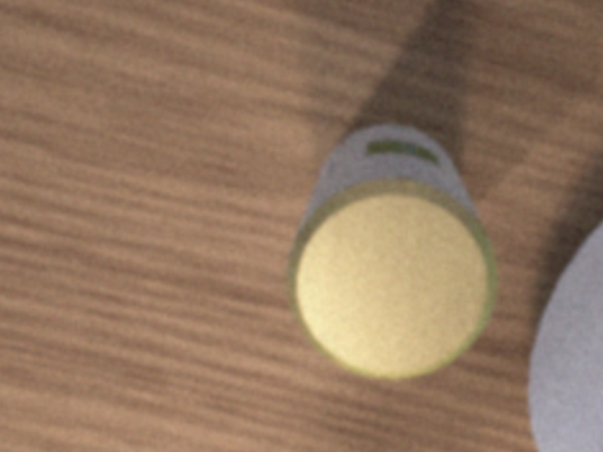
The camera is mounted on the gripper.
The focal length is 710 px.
**Question:** From this vantage point, how far off is pixel (455, 260)? Roughly is fine. Spell it out.
**Answer:** Twenty-one centimetres

**Question:** Report the point-to-point distance between pixel (455, 260) and the can at (391, 258). Roughly is fine. Spell it out.
**Answer:** Two centimetres

**Question:** At what distance from the camera does pixel (6, 276) appear? Roughly is fine. Spell it out.
**Answer:** Thirty-six centimetres

**Question:** So which is further, pixel (401, 265) or pixel (52, 427)?
**Answer:** Pixel (52, 427)

**Question:** At what distance from the camera does pixel (65, 147) appear? Roughly is fine. Spell it out.
**Answer:** Thirty-four centimetres

